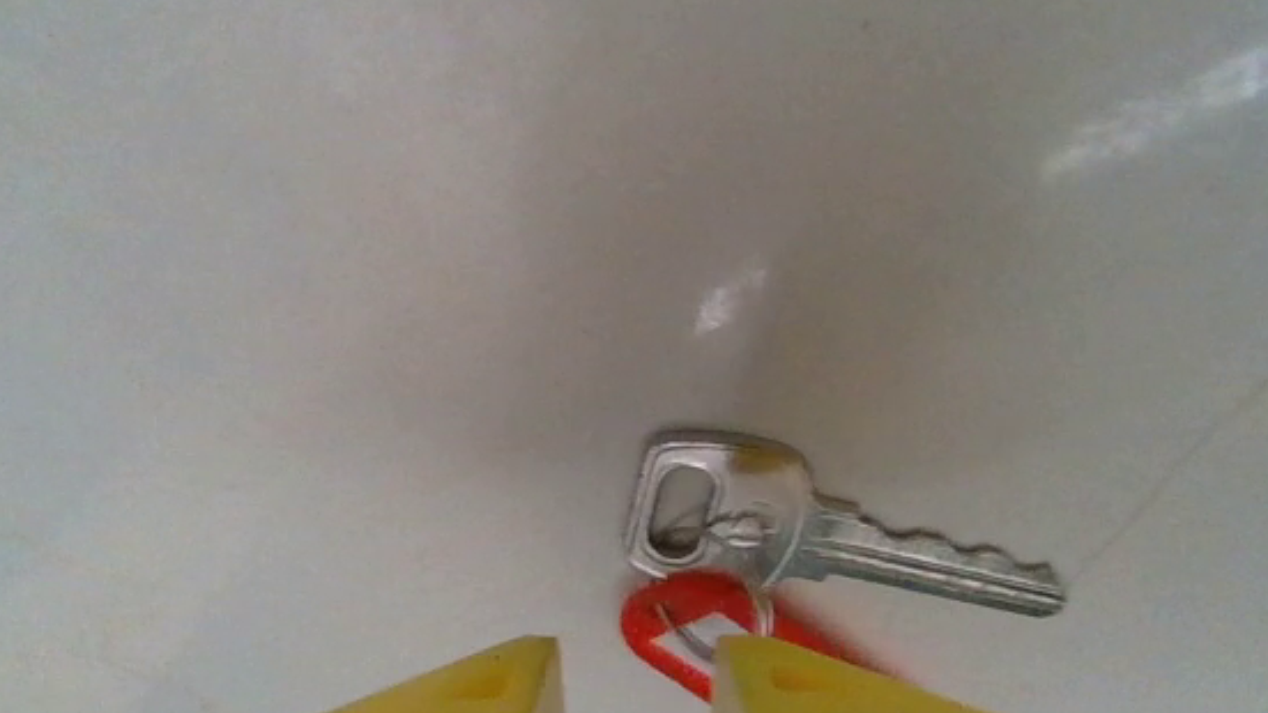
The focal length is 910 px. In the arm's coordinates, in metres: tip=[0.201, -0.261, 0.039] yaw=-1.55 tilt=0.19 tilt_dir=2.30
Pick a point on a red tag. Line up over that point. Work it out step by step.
Red tag: pixel (707, 606)
Going straight down, the gripper lands at: (658, 529)
Offset right in the picture ≈ 0.007 m
Offset up in the picture ≈ -0.009 m
Picture right, in the arm's axes = (cos(yaw), sin(yaw)) = (cos(-1.55), sin(-1.55)) = (0.021, -1.000)
Picture up, in the arm's axes = (-sin(yaw), cos(yaw)) = (1.000, 0.021)
Move = offset right · picture right + offset up · picture up = 0.007 · (0.021, -1.000) + (-0.009) · (1.000, 0.021) = (-0.009, -0.007) m
Goal = tip + move = (0.201, -0.261) + (-0.009, -0.007) = (0.192, -0.268) m
Distance to move = √((-0.009)² + (-0.007)²) = 0.011 m
Already lined up (within 0.02 m)? 0.011 < 0.02, so yes
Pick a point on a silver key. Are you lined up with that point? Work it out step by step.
Silver key: pixel (723, 502)
Going straight down, the gripper lands at: (658, 529)
Offset right in the picture ≈ 0.008 m
Offset up in the picture ≈ 0.005 m
Picture right, in the arm's axes = (cos(yaw), sin(yaw)) = (cos(-1.55), sin(-1.55)) = (0.021, -1.000)
Picture up, in the arm's axes = (-sin(yaw), cos(yaw)) = (1.000, 0.021)
Move = offset right · picture right + offset up · picture up = 0.008 · (0.021, -1.000) + 0.005 · (1.000, 0.021) = (0.005, -0.008) m
Goal = tip + move = (0.201, -0.261) + (0.005, -0.008) = (0.206, -0.269) m
Distance to move = √(0.005² + (-0.008)²) = 0.009 m
Lined up (within 0.02 m)? 0.009 < 0.02, so yes
